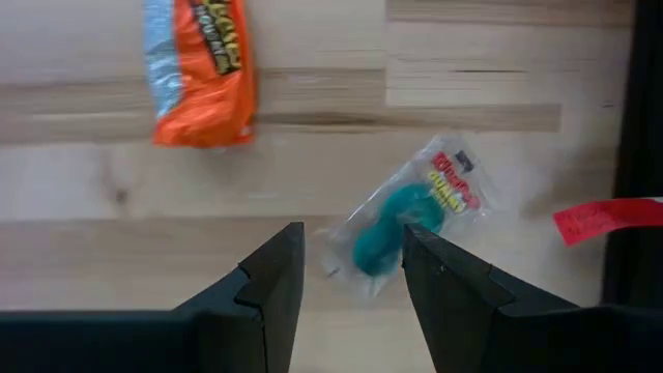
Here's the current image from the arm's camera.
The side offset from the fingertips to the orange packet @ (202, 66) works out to 2.2 in left.
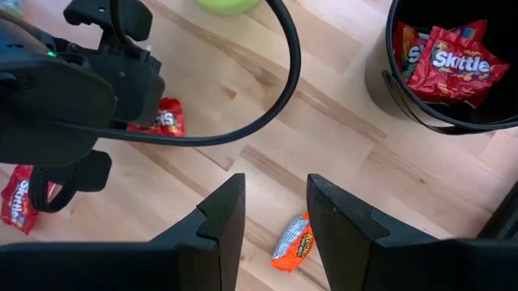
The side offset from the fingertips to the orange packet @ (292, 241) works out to 1.1 in right.
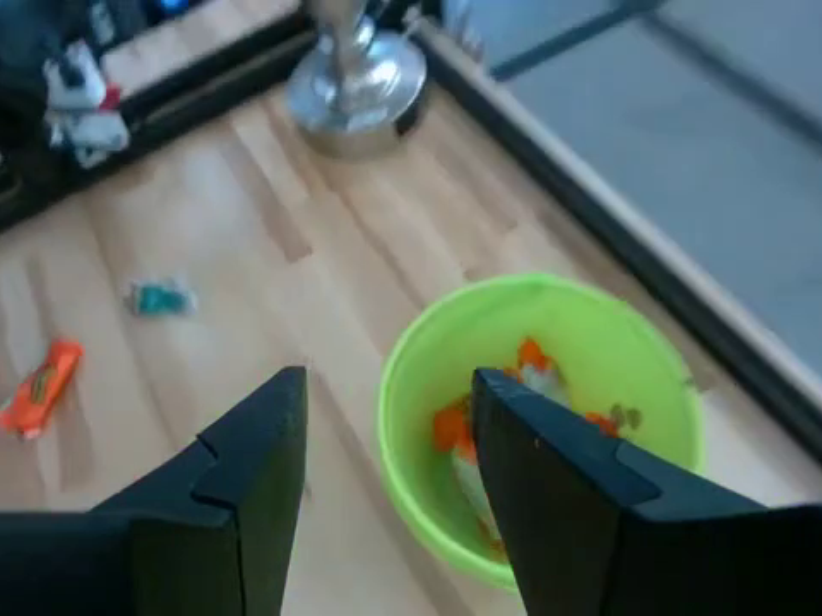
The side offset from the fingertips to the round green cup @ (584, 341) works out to 4.6 in right.
